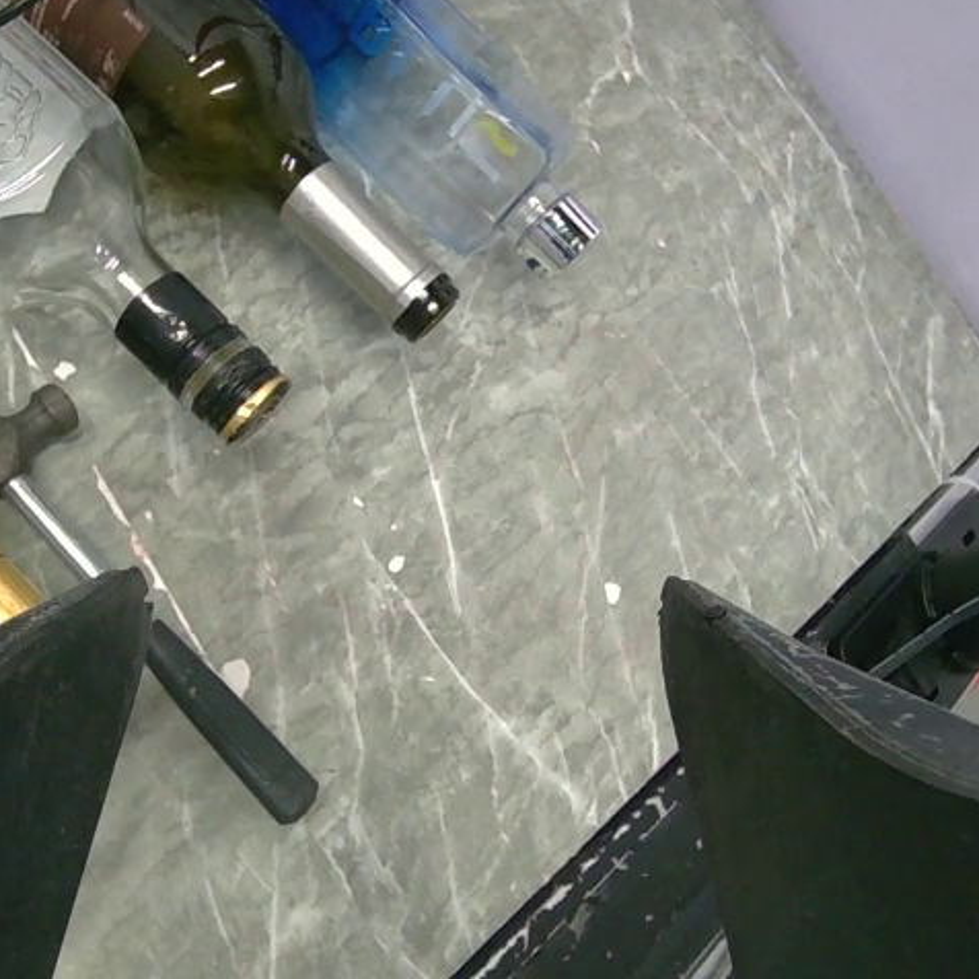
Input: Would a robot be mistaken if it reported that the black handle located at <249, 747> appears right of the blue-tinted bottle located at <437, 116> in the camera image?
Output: Yes
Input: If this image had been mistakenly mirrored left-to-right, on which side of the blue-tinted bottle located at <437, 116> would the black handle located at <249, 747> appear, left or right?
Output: Right
